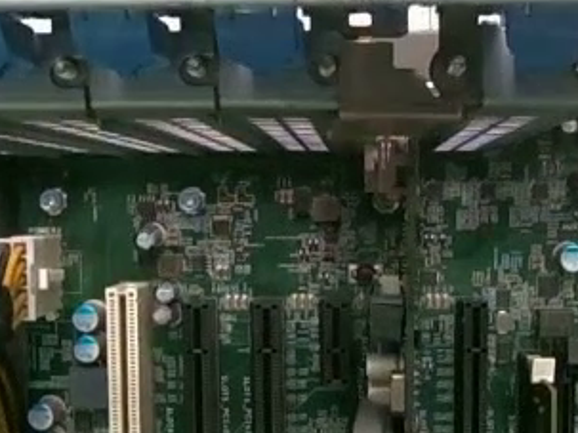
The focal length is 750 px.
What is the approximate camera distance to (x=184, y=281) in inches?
9.13

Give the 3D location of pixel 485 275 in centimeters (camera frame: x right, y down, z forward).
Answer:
(6.0, 1.8, 22.3)

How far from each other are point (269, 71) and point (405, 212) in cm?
11.3

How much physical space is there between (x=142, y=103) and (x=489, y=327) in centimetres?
13.6

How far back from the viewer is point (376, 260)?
0.23 m

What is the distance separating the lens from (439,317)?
224 mm

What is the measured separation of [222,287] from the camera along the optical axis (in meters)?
0.23

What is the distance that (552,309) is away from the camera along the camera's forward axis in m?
0.22

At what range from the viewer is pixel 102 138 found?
17.7cm

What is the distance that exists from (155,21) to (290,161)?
0.12 m

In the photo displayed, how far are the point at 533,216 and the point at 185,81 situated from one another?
13.6cm

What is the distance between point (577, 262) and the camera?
0.698 ft

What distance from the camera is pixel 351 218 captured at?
22.7 centimetres

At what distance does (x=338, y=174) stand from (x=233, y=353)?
0.06 metres

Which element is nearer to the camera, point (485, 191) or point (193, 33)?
point (193, 33)

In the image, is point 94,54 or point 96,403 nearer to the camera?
point 94,54

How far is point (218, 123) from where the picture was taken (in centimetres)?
14.3

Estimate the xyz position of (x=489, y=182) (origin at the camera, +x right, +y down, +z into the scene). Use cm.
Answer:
(6.1, -1.0, 22.3)

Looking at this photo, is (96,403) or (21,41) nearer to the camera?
(21,41)

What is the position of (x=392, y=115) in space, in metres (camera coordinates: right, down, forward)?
(0.016, -0.016, 0.118)

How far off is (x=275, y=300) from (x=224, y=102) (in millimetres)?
114
